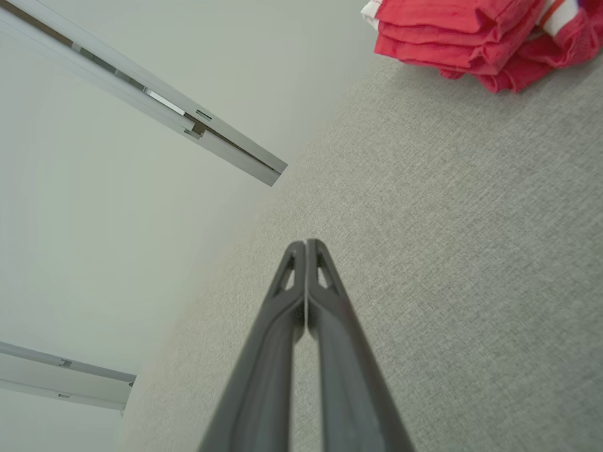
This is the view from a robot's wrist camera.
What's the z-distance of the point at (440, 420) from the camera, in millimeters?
Depth: 145 mm.

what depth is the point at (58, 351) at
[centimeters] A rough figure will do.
Around 102 cm.

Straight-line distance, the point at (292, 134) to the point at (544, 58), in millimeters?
Just about 614 mm.

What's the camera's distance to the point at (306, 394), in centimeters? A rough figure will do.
21 cm or so.

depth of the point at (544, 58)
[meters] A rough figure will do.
Approximately 0.16 m.

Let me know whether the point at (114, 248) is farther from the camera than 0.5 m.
yes

